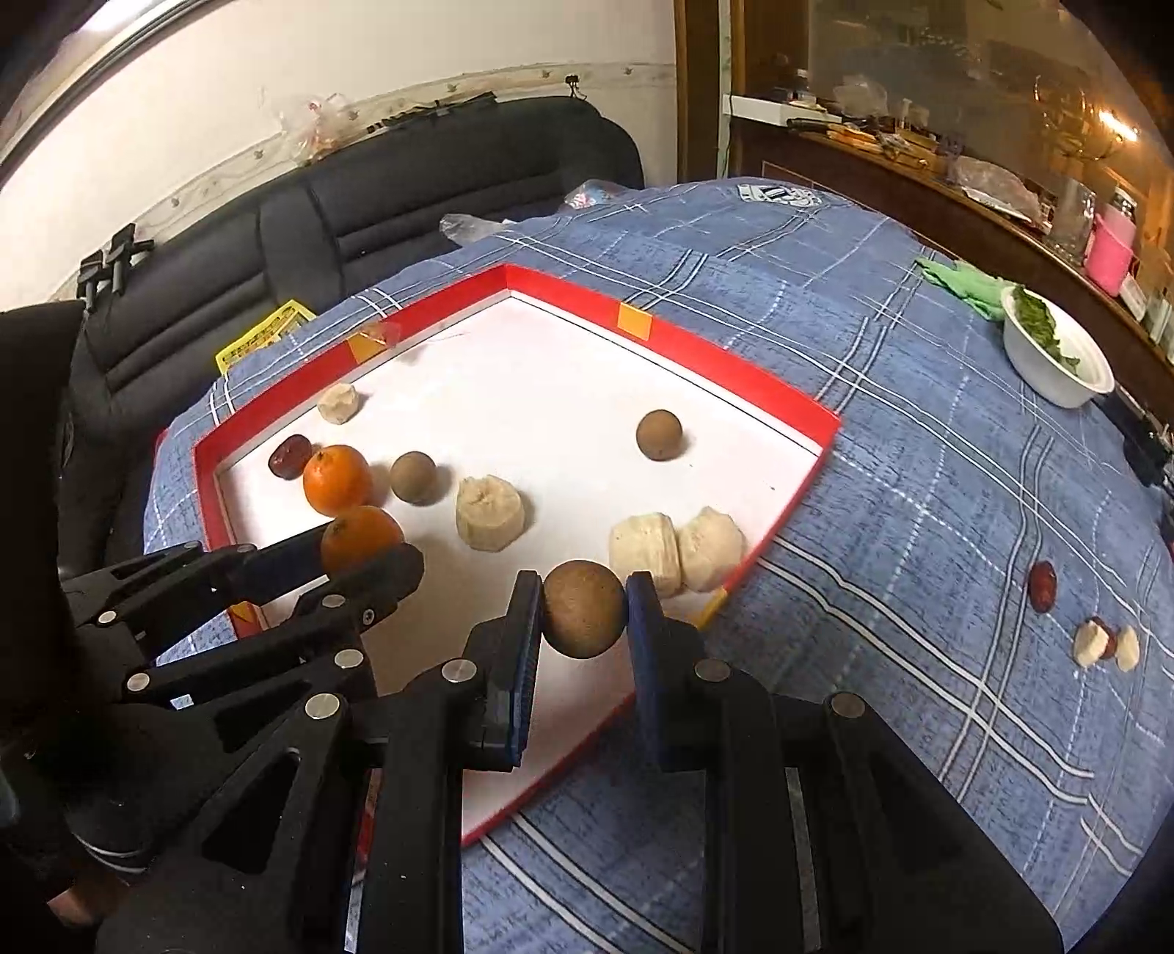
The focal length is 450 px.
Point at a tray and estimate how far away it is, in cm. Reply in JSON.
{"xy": [523, 376], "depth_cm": 25.2}
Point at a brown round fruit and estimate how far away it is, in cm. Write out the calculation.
Pixel: (585, 594)
Endpoints: (584, 560), (585, 658)
Size in the image = √((585 - 584)² + (658 - 560)²) = 98 px
True size ≈ 2.5 cm
Depth = focal length · true size / size in the image = 450 · 2.5 / 98 = 11.5 cm
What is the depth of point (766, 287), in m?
0.298
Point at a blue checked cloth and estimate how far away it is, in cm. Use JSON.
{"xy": [890, 594], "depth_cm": 15.6}
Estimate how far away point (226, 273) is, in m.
0.749
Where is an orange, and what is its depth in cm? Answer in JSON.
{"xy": [356, 534], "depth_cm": 13.9}
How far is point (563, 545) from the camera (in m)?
0.181
